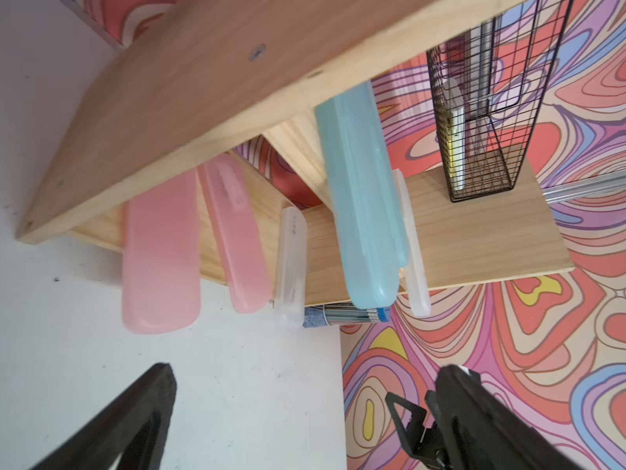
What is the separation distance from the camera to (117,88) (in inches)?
9.38

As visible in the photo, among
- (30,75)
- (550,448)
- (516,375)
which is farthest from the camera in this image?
(516,375)

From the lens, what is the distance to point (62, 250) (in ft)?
0.85

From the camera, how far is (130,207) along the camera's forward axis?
24.8 centimetres

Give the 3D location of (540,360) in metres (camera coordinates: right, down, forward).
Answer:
(0.537, 0.277, 0.624)

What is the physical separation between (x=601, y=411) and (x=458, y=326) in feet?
0.95

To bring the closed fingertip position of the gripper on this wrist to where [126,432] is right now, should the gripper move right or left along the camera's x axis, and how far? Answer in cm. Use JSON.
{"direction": "left", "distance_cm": 4.9}

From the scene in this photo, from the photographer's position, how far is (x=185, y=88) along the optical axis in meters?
0.16

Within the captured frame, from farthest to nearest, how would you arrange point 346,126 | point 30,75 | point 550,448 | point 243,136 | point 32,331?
point 30,75 > point 32,331 > point 346,126 > point 243,136 > point 550,448

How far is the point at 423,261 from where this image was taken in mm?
427

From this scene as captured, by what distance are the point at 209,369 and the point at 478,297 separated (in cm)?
69.8

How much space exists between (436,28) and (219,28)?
0.464 ft

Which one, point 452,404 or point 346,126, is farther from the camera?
point 346,126

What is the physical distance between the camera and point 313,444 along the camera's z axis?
0.57 metres

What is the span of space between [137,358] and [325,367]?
487 millimetres

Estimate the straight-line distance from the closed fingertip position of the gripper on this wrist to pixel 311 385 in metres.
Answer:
0.58

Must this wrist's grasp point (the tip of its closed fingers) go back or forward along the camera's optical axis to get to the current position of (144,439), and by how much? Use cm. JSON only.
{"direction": "back", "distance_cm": 1.7}

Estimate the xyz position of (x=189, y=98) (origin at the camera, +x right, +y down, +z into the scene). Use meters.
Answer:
(-0.071, -0.074, 0.150)

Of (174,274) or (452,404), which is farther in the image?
(174,274)

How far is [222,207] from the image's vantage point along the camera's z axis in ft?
1.16

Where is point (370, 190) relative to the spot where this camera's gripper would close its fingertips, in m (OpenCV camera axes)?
(0.037, -0.076, 0.074)

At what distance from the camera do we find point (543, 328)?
0.64 metres

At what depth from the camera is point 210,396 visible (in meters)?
0.38

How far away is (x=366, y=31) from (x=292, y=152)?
6.2 cm

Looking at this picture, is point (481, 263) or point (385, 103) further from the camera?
point (385, 103)

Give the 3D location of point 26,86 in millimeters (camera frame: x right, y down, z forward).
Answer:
(-286, -139, 258)

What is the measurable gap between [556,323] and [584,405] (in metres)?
0.16
